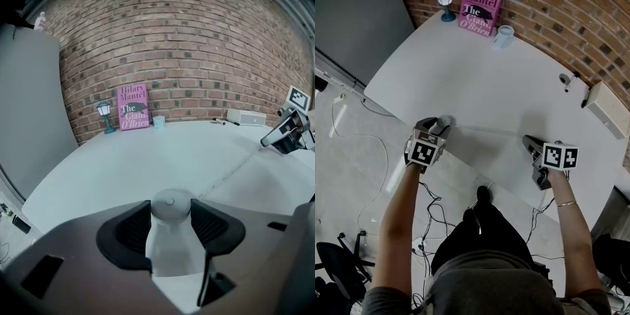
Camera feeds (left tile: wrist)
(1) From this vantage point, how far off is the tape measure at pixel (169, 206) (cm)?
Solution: 9.8cm
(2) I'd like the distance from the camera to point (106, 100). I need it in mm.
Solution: 486mm
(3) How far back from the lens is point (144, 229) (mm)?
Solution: 81mm
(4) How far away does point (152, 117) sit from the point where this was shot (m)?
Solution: 0.545m
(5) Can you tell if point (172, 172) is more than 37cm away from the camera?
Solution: no
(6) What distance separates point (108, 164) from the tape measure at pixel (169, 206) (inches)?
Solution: 8.4in
